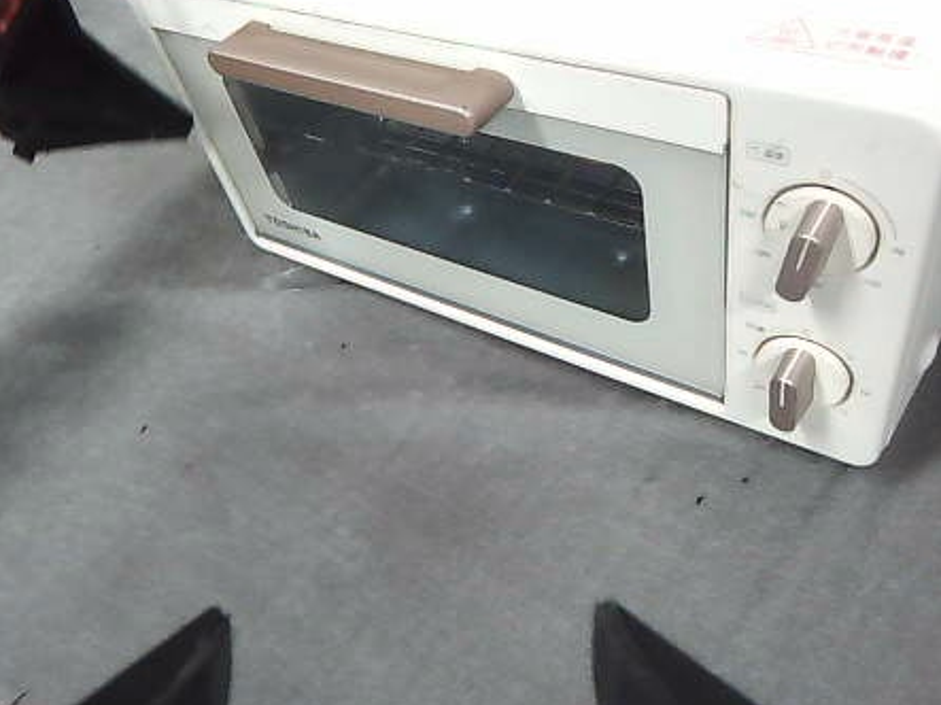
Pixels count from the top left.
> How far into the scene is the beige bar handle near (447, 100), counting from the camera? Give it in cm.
34.4 cm from the camera.
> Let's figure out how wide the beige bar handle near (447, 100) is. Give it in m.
Around 0.024 m across.
